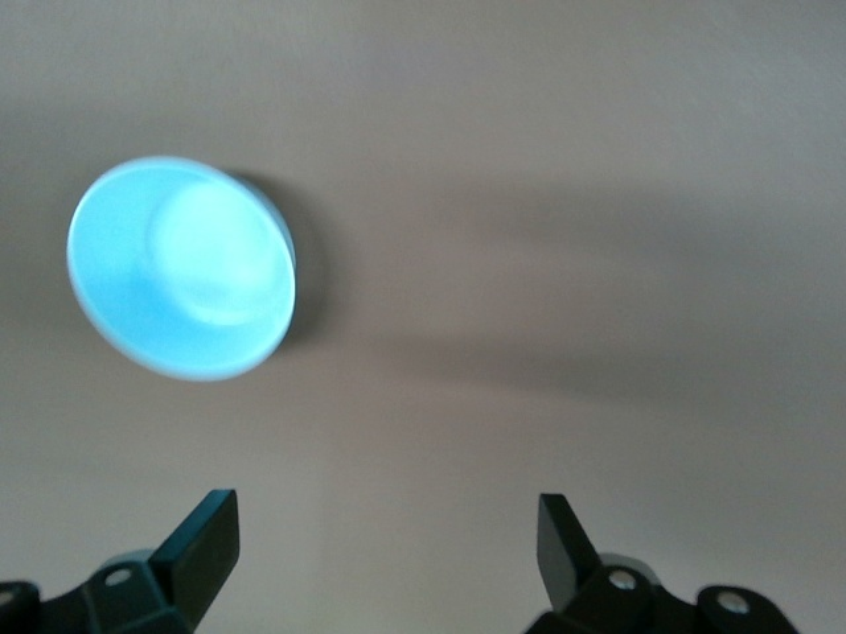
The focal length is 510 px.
> Left or right: which way must the jaws travel to line up with the blue bowl at (180, 251)?
Options: left | right
left
> How far forward along the approach axis does the blue bowl at (180, 251) sit relative to the gripper's fingertips?
Options: 15.6 centimetres | 67.8 centimetres | 32.5 centimetres | 7.5 centimetres
15.6 centimetres
